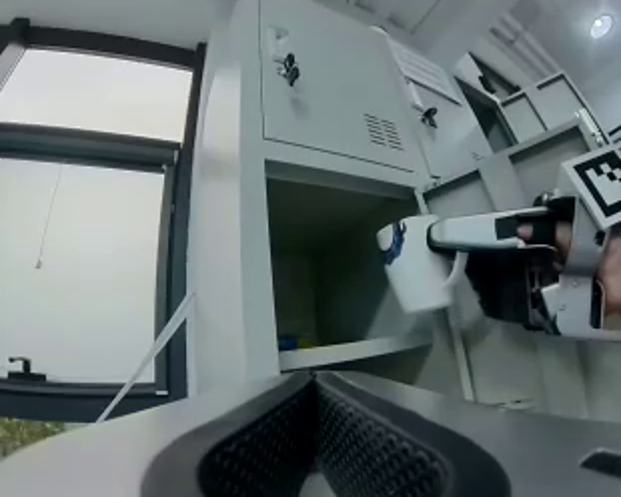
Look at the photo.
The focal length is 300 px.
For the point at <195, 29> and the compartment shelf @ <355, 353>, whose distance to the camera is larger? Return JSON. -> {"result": "point at <195, 29>"}
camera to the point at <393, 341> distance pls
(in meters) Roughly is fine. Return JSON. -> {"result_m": 0.40}
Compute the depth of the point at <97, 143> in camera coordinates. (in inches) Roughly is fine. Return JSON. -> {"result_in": 35}
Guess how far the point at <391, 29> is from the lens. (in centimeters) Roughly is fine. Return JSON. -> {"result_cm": 156}
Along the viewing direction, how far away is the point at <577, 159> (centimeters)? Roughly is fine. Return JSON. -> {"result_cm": 20}
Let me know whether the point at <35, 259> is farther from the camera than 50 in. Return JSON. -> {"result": false}
